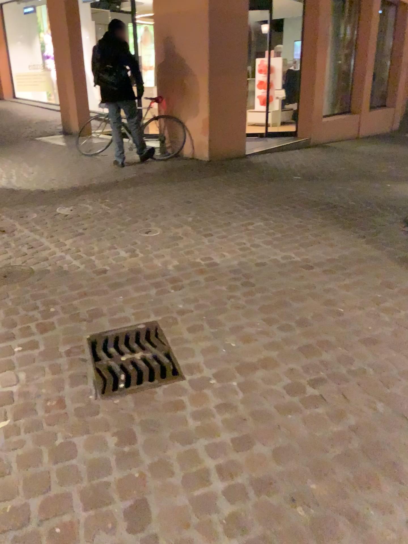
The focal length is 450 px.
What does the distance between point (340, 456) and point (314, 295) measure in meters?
1.21

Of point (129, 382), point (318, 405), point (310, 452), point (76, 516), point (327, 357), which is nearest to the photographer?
point (76, 516)

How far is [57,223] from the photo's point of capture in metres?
3.87

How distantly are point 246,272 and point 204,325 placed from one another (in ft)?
2.30

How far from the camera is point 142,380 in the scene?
2025mm

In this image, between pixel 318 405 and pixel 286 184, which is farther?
pixel 286 184

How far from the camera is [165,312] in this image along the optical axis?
256 cm

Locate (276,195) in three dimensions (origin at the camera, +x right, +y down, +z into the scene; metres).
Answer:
(0.75, -0.72, 4.63)

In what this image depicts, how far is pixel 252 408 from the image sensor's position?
6.03ft

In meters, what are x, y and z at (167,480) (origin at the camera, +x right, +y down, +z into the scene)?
(-0.12, 0.72, 1.53)

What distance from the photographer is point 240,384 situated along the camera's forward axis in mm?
1973

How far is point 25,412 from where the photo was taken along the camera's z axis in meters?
1.82

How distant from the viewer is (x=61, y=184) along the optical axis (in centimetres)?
497

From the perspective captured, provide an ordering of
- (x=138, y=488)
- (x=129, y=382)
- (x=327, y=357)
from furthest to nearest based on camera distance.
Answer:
(x=327, y=357) > (x=129, y=382) > (x=138, y=488)

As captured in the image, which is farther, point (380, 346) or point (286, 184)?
point (286, 184)

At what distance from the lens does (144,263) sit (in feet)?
10.3

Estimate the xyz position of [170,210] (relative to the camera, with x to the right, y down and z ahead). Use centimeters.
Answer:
(-31, -52, 422)

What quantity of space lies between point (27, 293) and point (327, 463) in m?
1.95

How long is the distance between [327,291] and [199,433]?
4.50 feet

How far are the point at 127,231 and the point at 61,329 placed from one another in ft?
4.77

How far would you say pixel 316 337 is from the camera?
90.7 inches

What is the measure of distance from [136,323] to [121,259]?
0.84 m

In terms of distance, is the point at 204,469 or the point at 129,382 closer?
the point at 204,469
